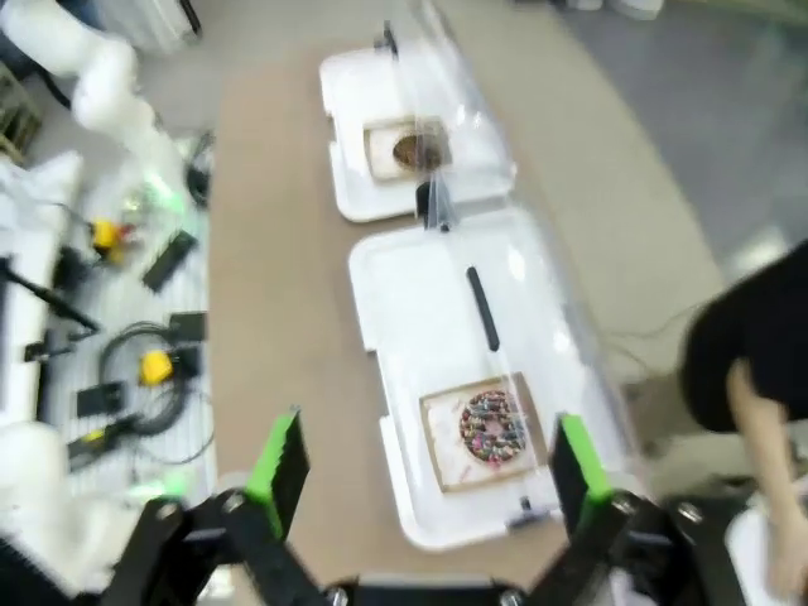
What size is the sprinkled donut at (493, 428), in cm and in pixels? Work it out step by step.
True span ≈ 9.6 cm
Edge pixels: (478, 393), (504, 462)
Apparent span = √((504 - 478)² + (462 - 393)²) = 74 px
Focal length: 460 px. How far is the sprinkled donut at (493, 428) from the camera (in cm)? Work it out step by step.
Distance = focal length × true span / apparent span = 460 × 9.6 / 74 = 59.7 cm
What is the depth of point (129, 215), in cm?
94.3
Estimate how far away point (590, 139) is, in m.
1.899
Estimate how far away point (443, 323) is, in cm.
66.5
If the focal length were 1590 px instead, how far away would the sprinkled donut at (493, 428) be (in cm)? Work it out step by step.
Distance = focal length × true span / apparent span = 1590 × 9.6 / 74 = 206.3 cm
